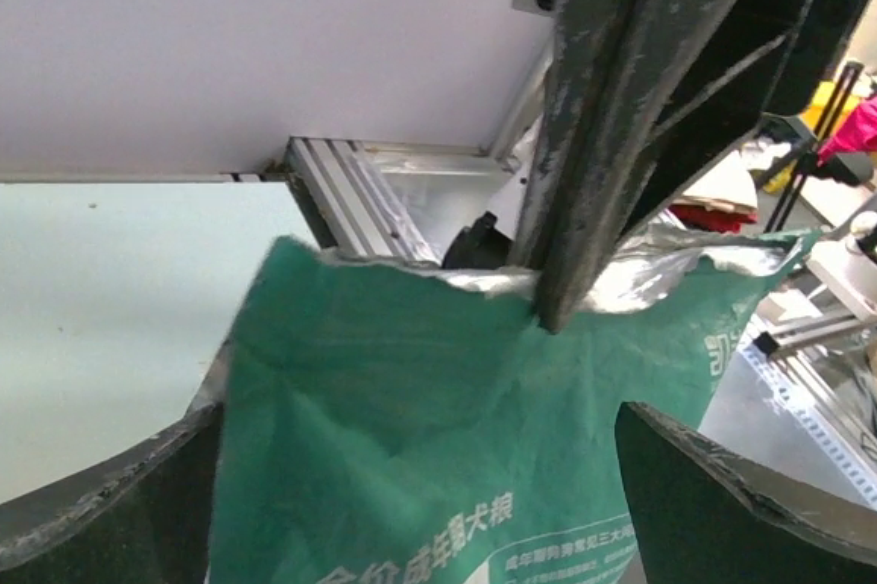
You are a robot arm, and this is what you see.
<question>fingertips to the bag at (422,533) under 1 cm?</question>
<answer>No</answer>
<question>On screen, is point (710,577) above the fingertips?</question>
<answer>No</answer>
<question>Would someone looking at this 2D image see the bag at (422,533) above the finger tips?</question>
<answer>No</answer>
